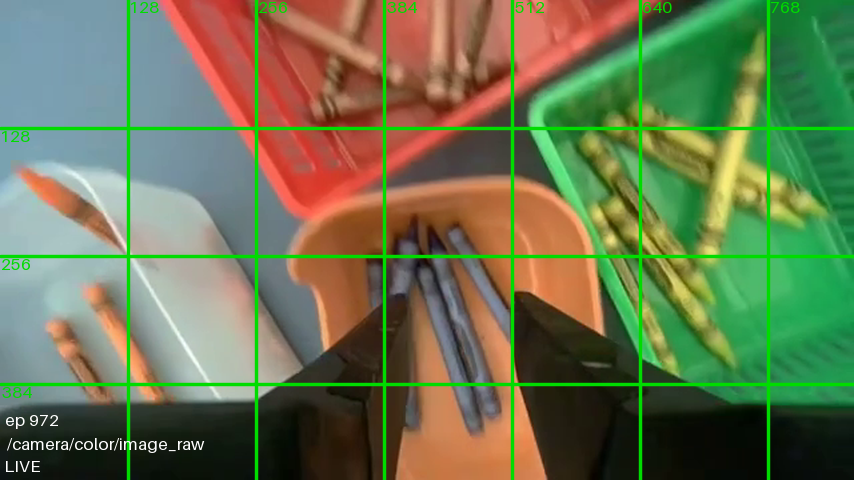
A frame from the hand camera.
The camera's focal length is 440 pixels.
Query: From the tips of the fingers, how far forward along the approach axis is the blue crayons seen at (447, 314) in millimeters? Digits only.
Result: 80
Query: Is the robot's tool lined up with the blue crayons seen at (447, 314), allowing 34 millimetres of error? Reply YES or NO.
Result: NO
